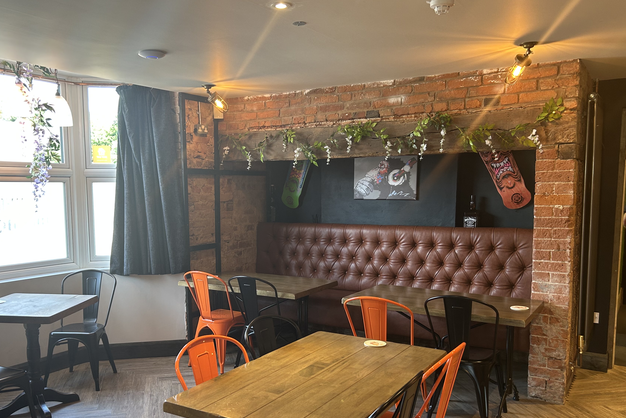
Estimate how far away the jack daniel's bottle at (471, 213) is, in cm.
489.8
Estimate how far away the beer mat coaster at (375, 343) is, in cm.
294.5
